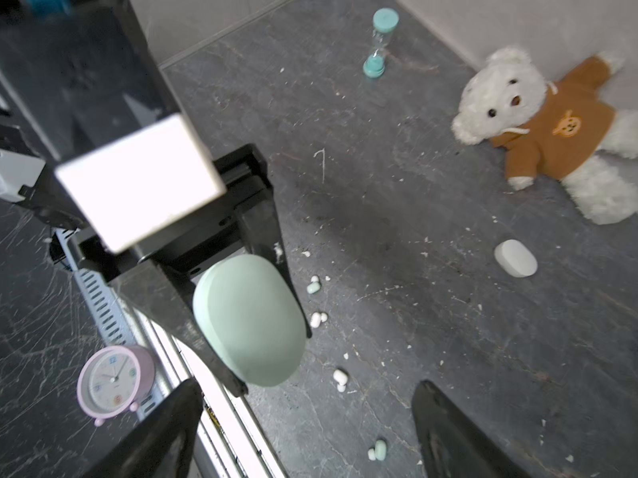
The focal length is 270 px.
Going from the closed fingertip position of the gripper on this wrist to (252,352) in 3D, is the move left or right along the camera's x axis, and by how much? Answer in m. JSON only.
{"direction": "left", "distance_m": 0.026}

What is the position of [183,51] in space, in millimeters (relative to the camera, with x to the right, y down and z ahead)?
(-315, -407, 612)

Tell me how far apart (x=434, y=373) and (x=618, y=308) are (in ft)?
1.046

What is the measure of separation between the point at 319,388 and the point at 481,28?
2.336 feet

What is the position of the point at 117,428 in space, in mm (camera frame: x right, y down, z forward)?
(-279, 246, 359)

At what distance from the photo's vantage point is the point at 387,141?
52.2 cm

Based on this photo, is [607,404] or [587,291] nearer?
[607,404]

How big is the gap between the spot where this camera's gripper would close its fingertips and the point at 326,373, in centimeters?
33.2

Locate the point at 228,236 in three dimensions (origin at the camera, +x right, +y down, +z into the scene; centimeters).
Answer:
(-5.6, -0.1, 16.2)

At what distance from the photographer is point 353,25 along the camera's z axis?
0.613 m

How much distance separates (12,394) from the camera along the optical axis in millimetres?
366

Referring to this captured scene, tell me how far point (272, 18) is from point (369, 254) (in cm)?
56.0

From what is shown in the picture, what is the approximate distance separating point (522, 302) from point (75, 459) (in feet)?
2.242

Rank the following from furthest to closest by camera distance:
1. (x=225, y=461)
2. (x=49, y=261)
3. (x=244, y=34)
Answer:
(x=244, y=34) → (x=49, y=261) → (x=225, y=461)

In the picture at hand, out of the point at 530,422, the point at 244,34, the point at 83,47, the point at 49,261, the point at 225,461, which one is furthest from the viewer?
the point at 244,34

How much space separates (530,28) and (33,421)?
0.993 metres

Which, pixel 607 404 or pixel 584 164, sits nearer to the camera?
pixel 607 404

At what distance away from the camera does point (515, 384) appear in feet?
1.325

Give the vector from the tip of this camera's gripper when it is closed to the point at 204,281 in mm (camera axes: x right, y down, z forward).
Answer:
(-47, -33, 25)

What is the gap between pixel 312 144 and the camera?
514 millimetres

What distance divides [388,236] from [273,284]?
36.3cm

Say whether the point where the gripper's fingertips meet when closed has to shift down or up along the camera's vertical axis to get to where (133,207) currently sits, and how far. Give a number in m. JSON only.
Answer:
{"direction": "up", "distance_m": 0.058}

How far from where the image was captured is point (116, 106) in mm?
60

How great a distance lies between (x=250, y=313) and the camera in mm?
123

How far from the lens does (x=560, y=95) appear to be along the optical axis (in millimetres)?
442

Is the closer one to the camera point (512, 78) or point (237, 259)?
point (237, 259)

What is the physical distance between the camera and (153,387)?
37.8cm
